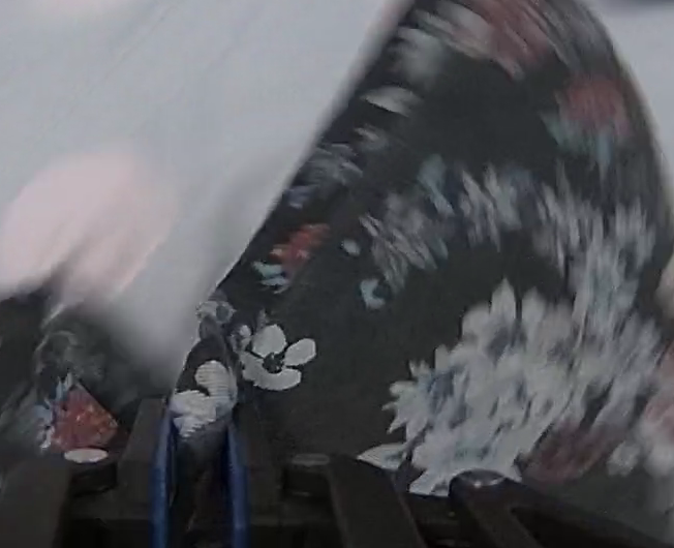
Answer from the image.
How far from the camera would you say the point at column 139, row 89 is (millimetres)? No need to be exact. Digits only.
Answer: 291
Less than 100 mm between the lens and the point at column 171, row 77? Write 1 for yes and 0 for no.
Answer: 0
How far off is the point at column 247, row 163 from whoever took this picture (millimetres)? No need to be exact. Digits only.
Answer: 270
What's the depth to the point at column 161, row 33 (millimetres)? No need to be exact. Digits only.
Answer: 301
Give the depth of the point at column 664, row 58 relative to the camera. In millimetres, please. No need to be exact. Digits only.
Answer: 265
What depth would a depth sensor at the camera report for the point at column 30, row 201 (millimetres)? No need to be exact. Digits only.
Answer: 277
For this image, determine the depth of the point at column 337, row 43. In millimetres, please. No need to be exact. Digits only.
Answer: 286
